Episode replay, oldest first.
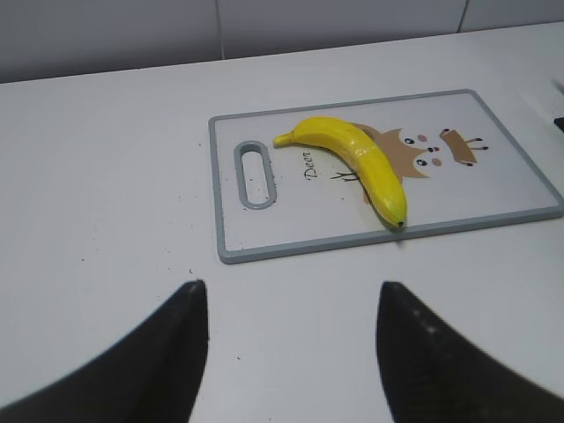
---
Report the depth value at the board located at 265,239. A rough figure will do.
~434 mm.

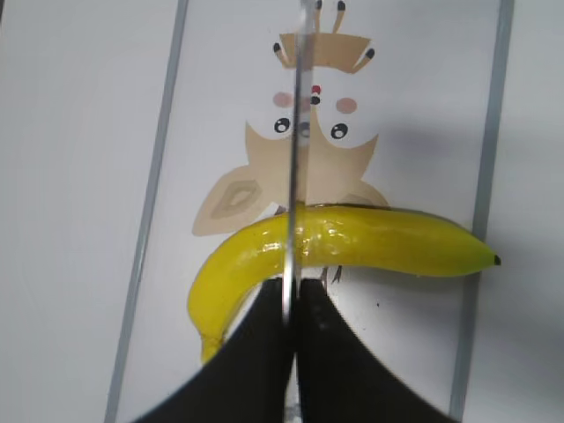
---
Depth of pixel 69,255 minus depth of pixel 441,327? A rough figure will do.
~59 mm.

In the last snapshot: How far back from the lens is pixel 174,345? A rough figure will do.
~297 mm.

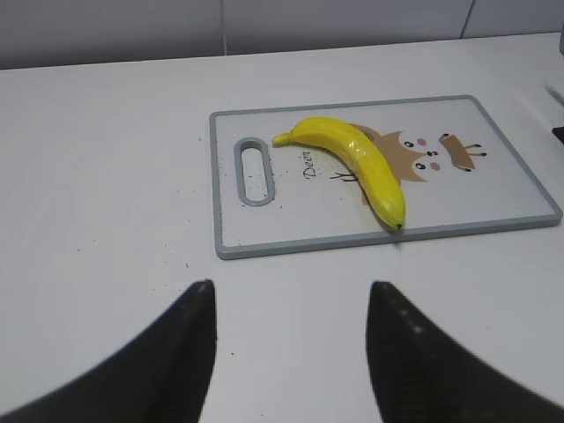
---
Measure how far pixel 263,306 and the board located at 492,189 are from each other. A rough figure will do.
~289 mm.

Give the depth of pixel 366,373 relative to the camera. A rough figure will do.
~350 mm.

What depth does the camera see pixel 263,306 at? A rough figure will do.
~387 mm.

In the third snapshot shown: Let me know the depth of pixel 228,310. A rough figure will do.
~383 mm.

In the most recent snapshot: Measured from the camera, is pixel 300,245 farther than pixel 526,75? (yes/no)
No.

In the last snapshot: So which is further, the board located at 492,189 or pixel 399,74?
Pixel 399,74.

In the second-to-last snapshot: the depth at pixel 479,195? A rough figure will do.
~258 mm.

